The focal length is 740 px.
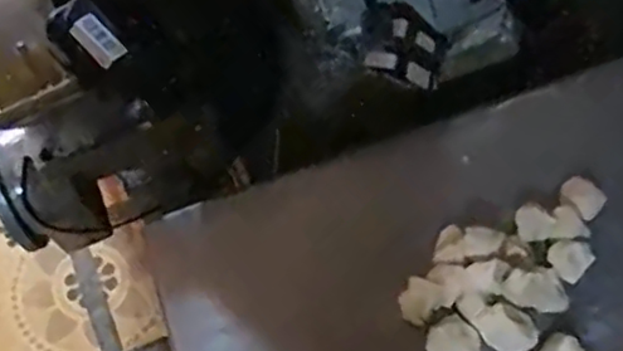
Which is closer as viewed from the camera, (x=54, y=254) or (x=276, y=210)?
(x=276, y=210)

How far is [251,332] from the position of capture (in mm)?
680

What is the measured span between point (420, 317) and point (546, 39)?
2.098 ft

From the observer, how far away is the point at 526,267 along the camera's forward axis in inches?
26.13

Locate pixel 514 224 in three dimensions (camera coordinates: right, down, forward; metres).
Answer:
(0.189, 0.046, 0.695)

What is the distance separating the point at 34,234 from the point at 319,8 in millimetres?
471

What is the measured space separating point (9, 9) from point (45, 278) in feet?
3.131

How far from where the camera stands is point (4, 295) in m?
1.533

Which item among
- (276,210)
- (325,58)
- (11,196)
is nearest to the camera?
(276,210)

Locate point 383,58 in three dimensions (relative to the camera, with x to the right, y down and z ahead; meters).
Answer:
(0.073, -0.119, 0.757)

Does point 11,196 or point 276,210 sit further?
point 11,196

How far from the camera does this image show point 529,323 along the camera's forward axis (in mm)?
634

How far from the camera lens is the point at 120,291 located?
1.533 meters

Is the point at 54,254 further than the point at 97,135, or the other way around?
the point at 54,254

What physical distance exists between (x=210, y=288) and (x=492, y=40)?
1.361ft

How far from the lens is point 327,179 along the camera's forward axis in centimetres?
71.9

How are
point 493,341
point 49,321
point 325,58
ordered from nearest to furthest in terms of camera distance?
1. point 493,341
2. point 325,58
3. point 49,321

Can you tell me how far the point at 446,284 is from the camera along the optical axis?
65.9 centimetres

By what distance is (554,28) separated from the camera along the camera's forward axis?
44.13 inches

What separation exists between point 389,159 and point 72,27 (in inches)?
12.51

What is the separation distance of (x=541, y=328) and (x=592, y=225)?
11.5cm

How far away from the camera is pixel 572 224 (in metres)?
0.681

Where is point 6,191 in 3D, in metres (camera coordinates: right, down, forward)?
(-0.363, 0.020, 0.885)
